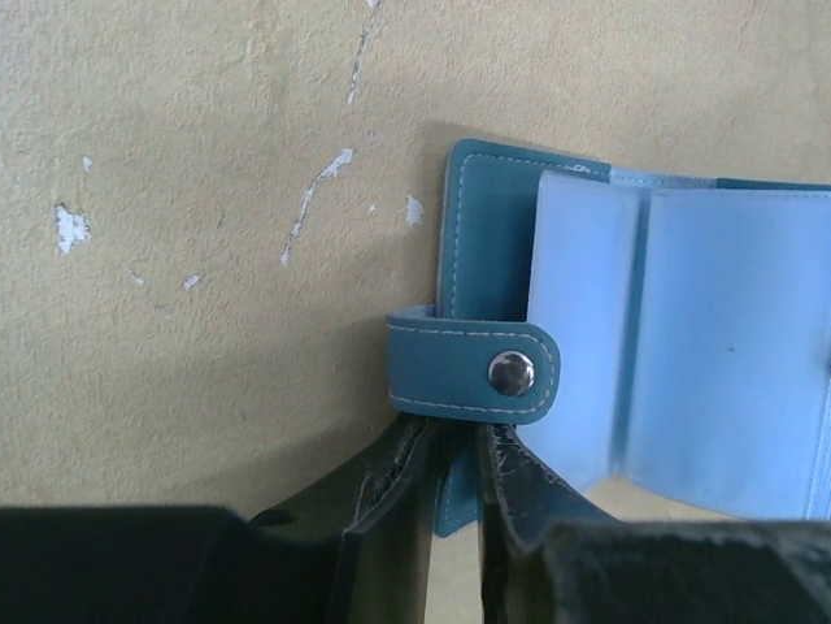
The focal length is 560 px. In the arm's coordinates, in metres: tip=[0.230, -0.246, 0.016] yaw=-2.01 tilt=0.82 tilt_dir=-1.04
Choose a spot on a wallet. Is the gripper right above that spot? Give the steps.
Wallet: pixel (673, 293)
Spot straight below the gripper: (440, 402)
Gap right in the picture ≈ 0.052 m
Gap up in the picture ≈ 0.031 m
Picture right, in the arm's axes = (cos(yaw), sin(yaw)) = (cos(-2.01), sin(-2.01)) = (-0.425, -0.905)
Picture up, in the arm's axes = (-sin(yaw), cos(yaw)) = (0.905, -0.425)
Move = gap right · picture right + gap up · picture up = 0.052 · (-0.425, -0.905) + 0.031 · (0.905, -0.425) = (0.006, -0.060) m
New position = tip + move = (0.230, -0.246) + (0.006, -0.060) = (0.236, -0.306) m
Distance to move = √(0.006² + (-0.060)²) = 0.060 m
Lined up (within 0.02 m)? 0.060 ≥ 0.02, so no
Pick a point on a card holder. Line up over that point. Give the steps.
Card holder: pixel (494, 172)
Spot straight below the gripper: (440, 402)
Gap right in the picture ≈ 0.006 m
Gap up in the picture ≈ 0.062 m
Picture right, in the arm's axes = (cos(yaw), sin(yaw)) = (cos(-2.01), sin(-2.01)) = (-0.425, -0.905)
Picture up, in the arm's axes = (-sin(yaw), cos(yaw)) = (0.905, -0.425)
Move = gap right · picture right + gap up · picture up = 0.006 · (-0.425, -0.905) + 0.062 · (0.905, -0.425) = (0.054, -0.032) m
New position = tip + move = (0.230, -0.246) + (0.054, -0.032) = (0.284, -0.278) m
Distance to move = √(0.054² + (-0.032)²) = 0.063 m
Lined up before moving (within 0.02 m)? 0.063 ≥ 0.02, so no
